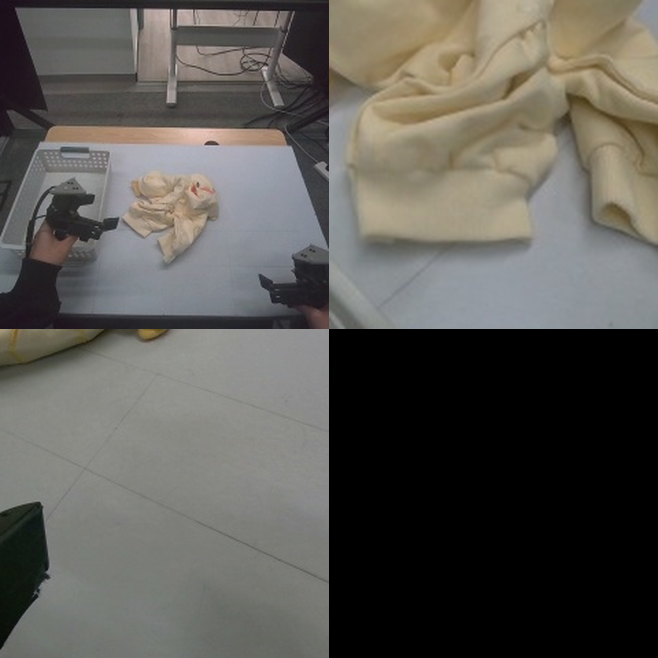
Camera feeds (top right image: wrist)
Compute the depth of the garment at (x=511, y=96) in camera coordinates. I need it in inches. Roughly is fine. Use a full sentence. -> Seen from the camera, the garment at (x=511, y=96) lies at a depth of 9 inches.
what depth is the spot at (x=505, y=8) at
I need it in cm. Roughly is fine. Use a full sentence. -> The camera sees the spot at (x=505, y=8) at a depth of 24 centimetres.
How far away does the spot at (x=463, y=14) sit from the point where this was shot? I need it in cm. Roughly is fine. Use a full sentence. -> The spot at (x=463, y=14) sits 27 centimetres from the camera.
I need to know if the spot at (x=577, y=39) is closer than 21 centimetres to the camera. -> No.
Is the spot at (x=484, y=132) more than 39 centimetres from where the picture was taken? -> No.
